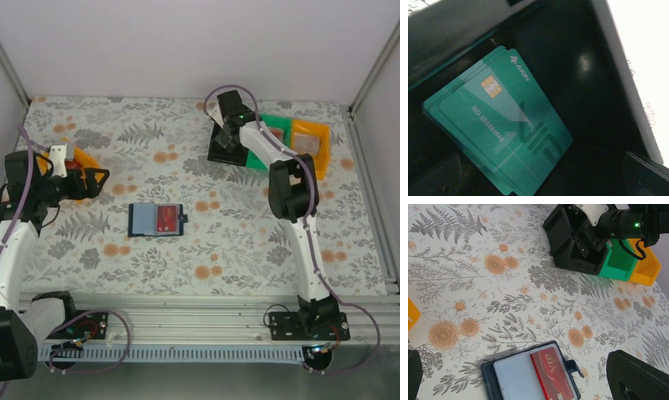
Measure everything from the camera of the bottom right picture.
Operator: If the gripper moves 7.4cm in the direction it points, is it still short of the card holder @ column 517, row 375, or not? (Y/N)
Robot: Y
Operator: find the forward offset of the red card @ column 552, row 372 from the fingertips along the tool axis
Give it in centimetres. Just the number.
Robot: 16.6
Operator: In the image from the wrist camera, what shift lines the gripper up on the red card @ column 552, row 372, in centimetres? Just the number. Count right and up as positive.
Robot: +6.3, -19.0
